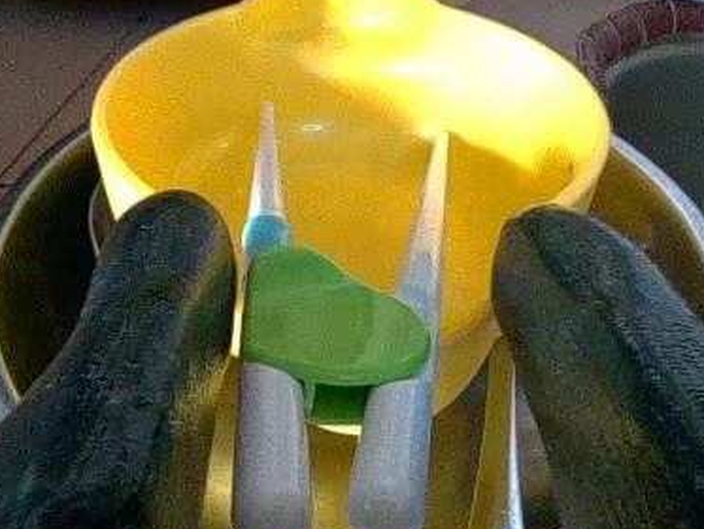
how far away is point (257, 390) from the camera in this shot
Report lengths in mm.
98 millimetres.
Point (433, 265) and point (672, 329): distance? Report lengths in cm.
5.7 centimetres.
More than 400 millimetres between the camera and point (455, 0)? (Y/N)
N.
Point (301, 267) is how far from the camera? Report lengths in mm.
115 millimetres.
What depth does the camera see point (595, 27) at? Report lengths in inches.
12.9 inches.
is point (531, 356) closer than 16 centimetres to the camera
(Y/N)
Y.
